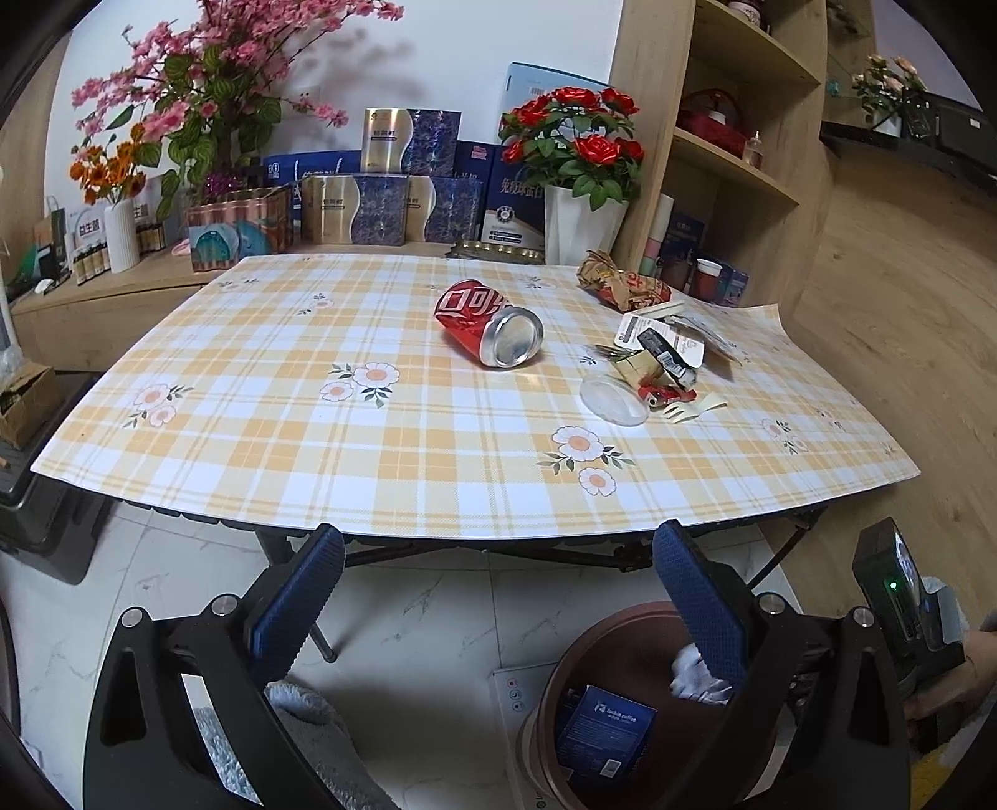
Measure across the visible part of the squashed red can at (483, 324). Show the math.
True span ≈ 10.7 cm
Edge pixels: (438, 297), (535, 356)
Apparent span = √((535 - 438)² + (356 - 297)²) = 114 px
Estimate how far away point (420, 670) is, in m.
0.523
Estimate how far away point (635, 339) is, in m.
0.429
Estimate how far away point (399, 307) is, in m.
0.426
